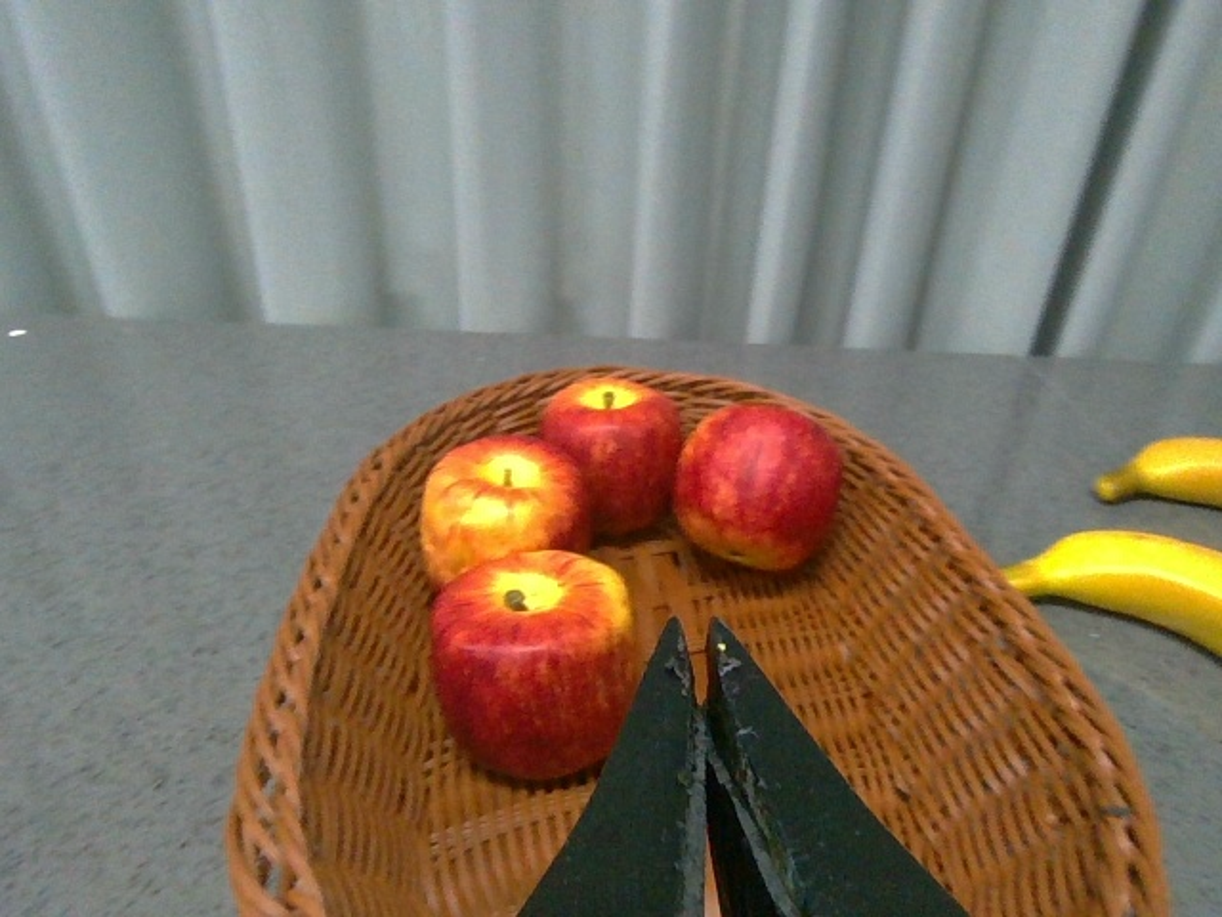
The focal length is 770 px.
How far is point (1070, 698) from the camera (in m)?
0.215
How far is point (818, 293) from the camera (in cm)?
65.0
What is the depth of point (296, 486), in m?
0.423
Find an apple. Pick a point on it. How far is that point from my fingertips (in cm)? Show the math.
Where the fingertips would meet: at (677, 631), depth ~ 10.2 cm
Apple: at (537, 663), depth ~ 22.1 cm
Forward = object depth - fingertip depth = 22.1 - 10.2 = 11.9 cm
Right of the fingertips ~ -3.0 cm
Down from the fingertips ~ 3.5 cm
Distance = sqrt(forward**2 + right**2 + down**2) = sqrt(11.9**2 + (-3.0)**2 + 3.5**2) = 12.8 cm
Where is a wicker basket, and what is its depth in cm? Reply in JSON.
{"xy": [919, 667], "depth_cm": 27.6}
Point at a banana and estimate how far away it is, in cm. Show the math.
Pixel: (1159, 581)
Edge pixels: (1112, 610), (1136, 531)
Apparent size = sqrt((1136 - 1112)**2 + (610 - 531)**2) = 83 px
Actual size ~ 3.8 cm
Depth = focal length * actual size / apparent size = 770 * 3.8 / 83 = 35.3 cm
